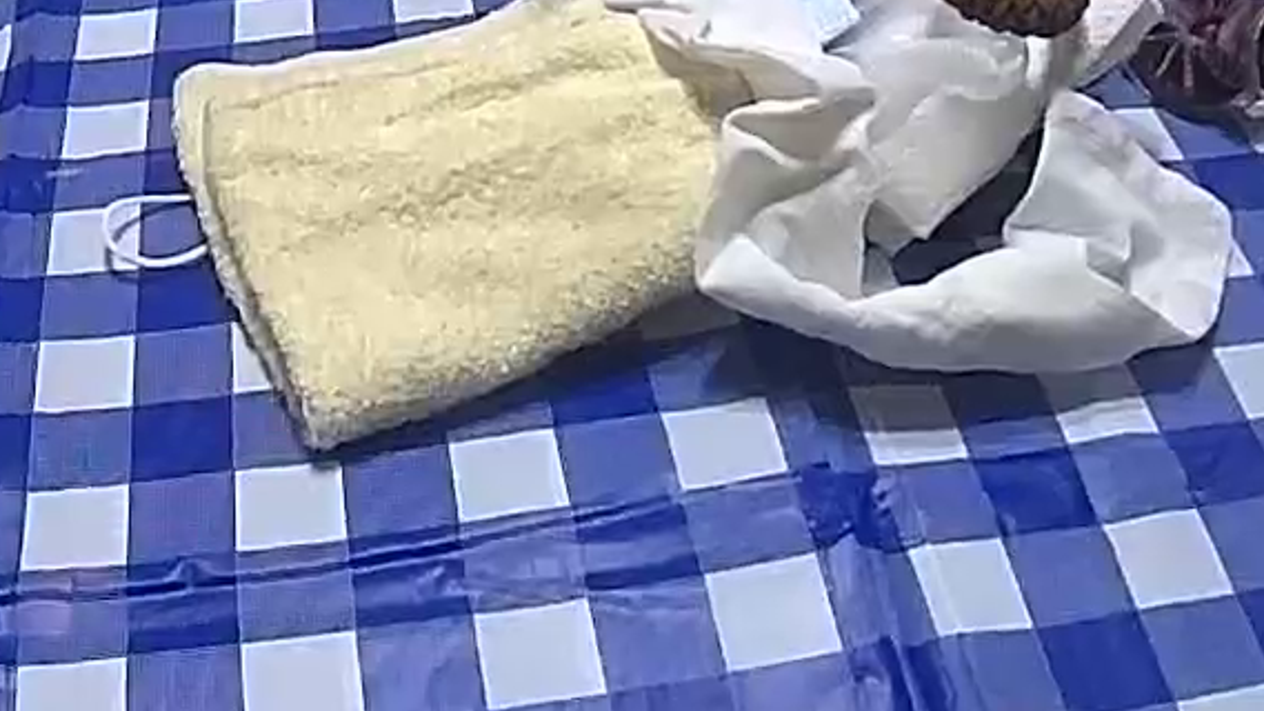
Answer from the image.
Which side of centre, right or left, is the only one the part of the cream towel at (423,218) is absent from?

Right.

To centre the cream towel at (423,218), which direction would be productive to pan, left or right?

Left.

